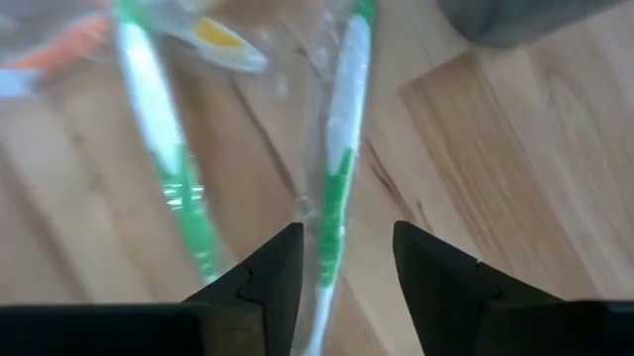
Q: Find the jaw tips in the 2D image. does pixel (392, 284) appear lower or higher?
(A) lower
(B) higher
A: A
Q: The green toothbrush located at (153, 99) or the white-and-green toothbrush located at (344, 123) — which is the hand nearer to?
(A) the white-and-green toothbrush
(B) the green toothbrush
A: A
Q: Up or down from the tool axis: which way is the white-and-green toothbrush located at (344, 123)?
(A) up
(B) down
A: A
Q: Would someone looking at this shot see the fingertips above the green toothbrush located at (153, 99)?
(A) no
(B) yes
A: A
